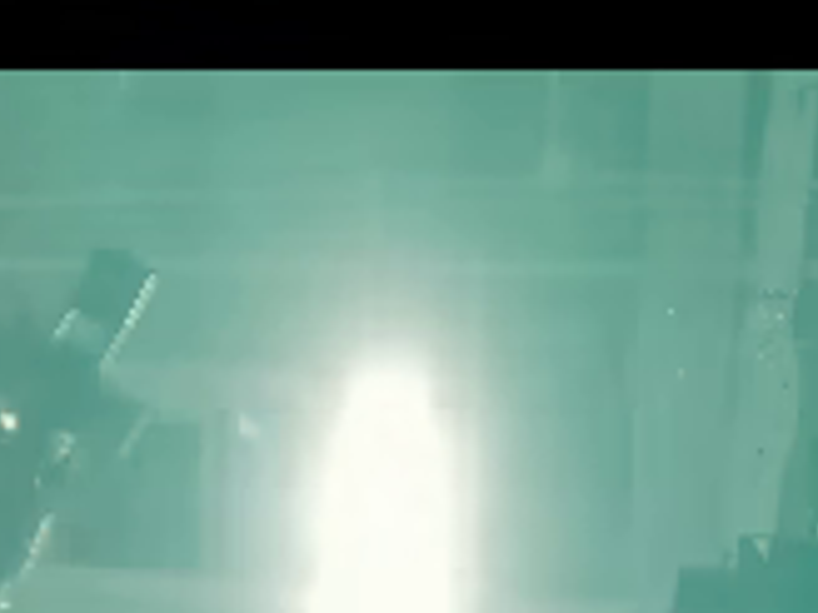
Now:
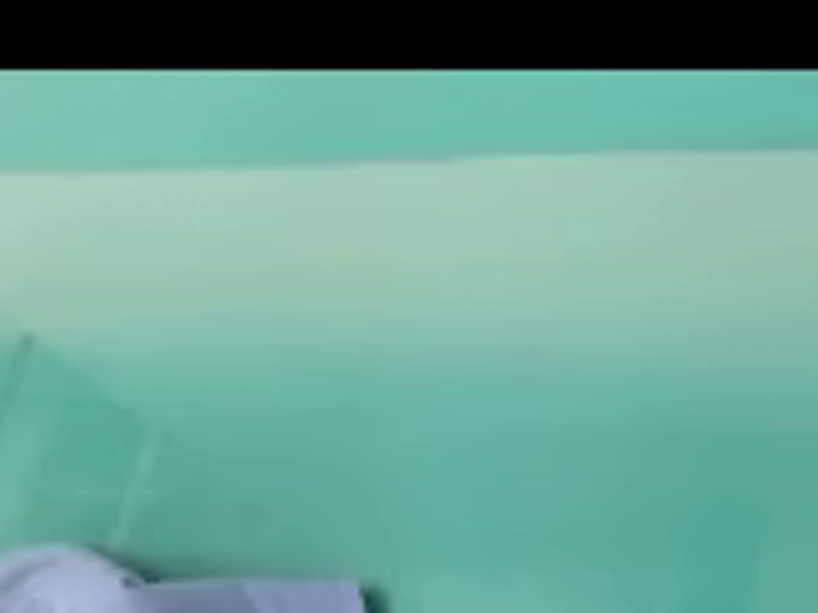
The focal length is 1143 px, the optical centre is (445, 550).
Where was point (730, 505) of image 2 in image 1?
out of view
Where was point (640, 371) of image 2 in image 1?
out of view
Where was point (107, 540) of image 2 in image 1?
out of view
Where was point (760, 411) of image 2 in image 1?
out of view
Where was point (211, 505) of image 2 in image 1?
out of view
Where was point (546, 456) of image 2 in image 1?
out of view
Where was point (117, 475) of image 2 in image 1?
out of view
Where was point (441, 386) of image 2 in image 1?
out of view
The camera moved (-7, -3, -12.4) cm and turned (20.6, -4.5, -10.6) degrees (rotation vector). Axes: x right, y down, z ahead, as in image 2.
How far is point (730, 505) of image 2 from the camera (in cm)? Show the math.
Match in image 1: out of view, so can't triangulate
Depth by eye ≈ 53.1 cm
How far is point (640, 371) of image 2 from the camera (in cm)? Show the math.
Match in image 1: out of view, so can't triangulate
Depth by eye ≈ 56.6 cm
